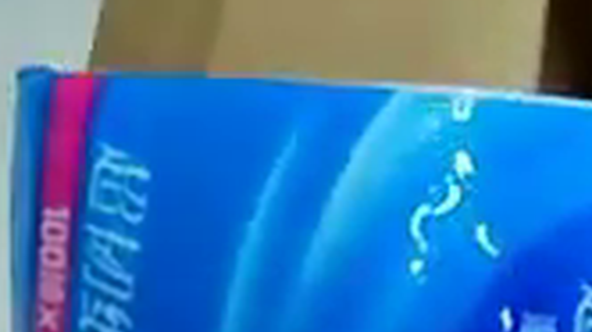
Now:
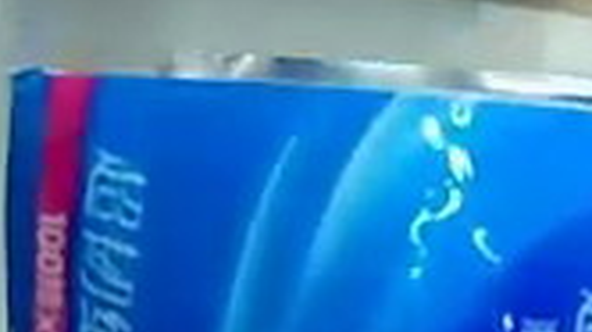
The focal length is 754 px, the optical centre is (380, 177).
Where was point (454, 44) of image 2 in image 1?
out of view
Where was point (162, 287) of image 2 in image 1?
moved
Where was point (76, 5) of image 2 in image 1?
out of view
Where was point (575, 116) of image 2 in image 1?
moved
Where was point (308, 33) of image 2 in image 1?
out of view
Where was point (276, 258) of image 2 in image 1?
moved
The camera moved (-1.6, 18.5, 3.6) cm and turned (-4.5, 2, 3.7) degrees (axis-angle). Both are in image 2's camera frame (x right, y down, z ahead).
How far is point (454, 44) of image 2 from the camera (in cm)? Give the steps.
Same point in image 1: out of view, so can't triangulate
Depth by eye ≈ 19.2 cm
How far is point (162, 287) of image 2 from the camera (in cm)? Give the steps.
Same point in image 1: it moved, so can't triangulate
Depth by eye ≈ 5.9 cm
